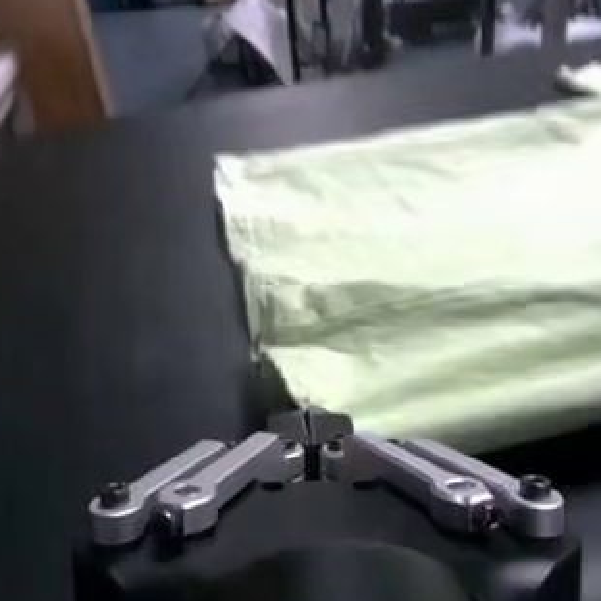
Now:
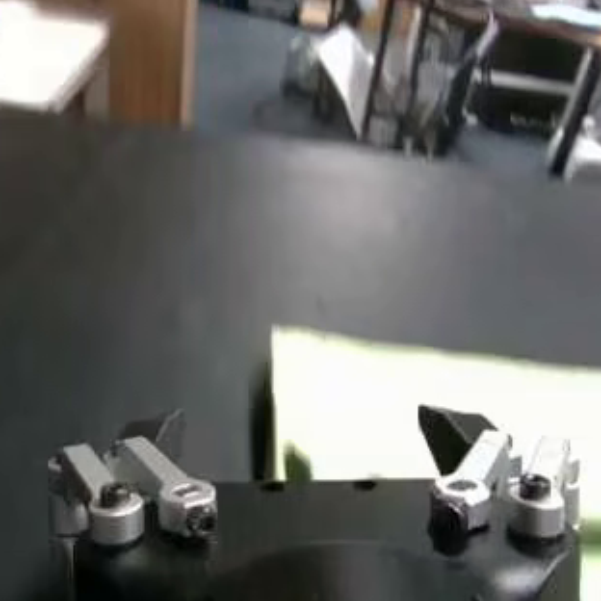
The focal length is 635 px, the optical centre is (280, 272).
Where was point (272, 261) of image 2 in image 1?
[203, 198]
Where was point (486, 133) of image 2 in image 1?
[413, 50]
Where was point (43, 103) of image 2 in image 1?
out of view
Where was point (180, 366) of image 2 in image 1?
[140, 296]
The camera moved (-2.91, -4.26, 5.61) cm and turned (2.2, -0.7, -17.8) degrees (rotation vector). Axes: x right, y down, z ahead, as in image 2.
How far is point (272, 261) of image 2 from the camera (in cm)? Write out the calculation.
Match in image 1: (203, 198)
Lens distortion: small
With the camera's turn undone = (203, 198) rotated by (-2.2, 0.7, 17.8) degrees = (233, 204)
Shift in y = 204 - 261 = -57 px
Pixels from centre = 204 - 272 = -68 px
Depth = (focal length * move down - pixels from centre * move ahead) / shift = (635 * (-4.26) - (-68) * 5.61) / (-57) = (-2705.1 - (-381.48)) / (-57) = -2323.62 / (-57) = 40.8 cm
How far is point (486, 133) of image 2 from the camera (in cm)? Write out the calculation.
Match in image 1: (413, 50)
Lens distortion: small
With the camera's turn undone = (413, 50) rotated by (-2.2, 0.7, 17.8) degrees = (477, 128)
Shift in x = 477 - 486 = -9 px, too small to triangulate
Depth by eye ~ 371.8 cm
